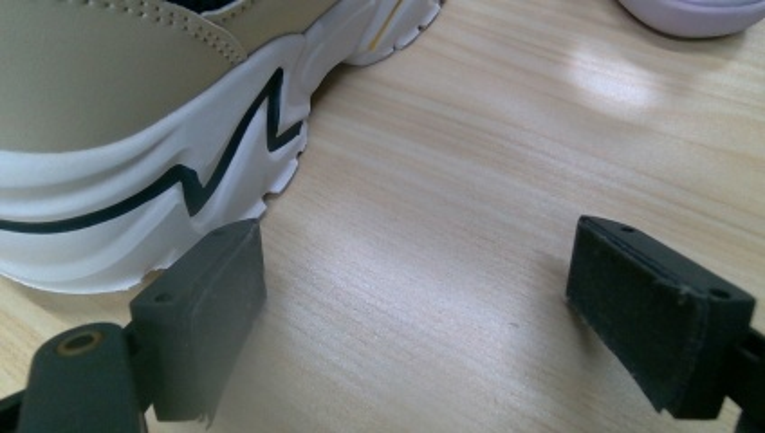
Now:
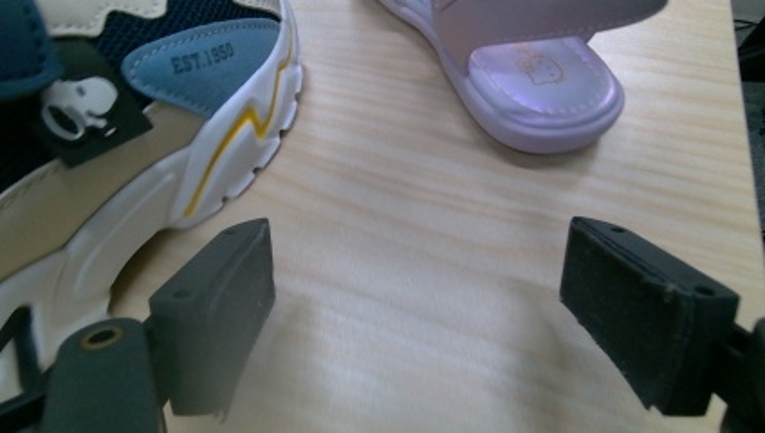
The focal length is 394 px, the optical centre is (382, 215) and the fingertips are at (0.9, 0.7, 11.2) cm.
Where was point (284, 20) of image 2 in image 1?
out of view
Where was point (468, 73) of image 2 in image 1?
out of view
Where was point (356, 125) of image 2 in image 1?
[506, 3]
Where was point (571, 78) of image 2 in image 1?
out of view
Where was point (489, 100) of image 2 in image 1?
out of view
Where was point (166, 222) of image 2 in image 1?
[355, 51]
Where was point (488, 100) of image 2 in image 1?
out of view
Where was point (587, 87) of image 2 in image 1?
out of view
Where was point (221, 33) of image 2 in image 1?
out of view
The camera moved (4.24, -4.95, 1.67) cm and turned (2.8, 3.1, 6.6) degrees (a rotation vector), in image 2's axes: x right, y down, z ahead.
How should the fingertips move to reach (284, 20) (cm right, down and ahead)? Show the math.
Match in image 1: out of view, so can't triangulate
Depth ≈ 15.1 cm
Right of the camera = (x - centre x) × depth / focal length = (284 - 382) × 15.1 / 394 = -3.8 cm
Down from the camera = (y - centre y) × depth / focal length = (20 - 215) × 15.1 / 394 = -7.5 cm
Offset = (right, down, depth) - fingertips = (-3.8, -7.5, 15.1) - (0.9, 0.7, 11.2) = (-4.7, -8.2, 3.9) cm
Between the fingers? no
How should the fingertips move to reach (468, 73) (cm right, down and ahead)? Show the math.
Match in image 1: out of view, so can't triangulate
Depth ≈ 14.6 cm
Right of the camera = (x - centre x) × depth / focal length = (468 - 382) × 14.6 / 394 = 3.2 cm
Down from the camera = (y - centre y) × depth / focal length = (73 - 215) × 14.6 / 394 = -5.3 cm
Offset = (right, down, depth) - fingertips = (3.2, -5.3, 14.6) - (0.9, 0.7, 11.2) = (2.3, -6.0, 3.4) cm
Between the fingers? no
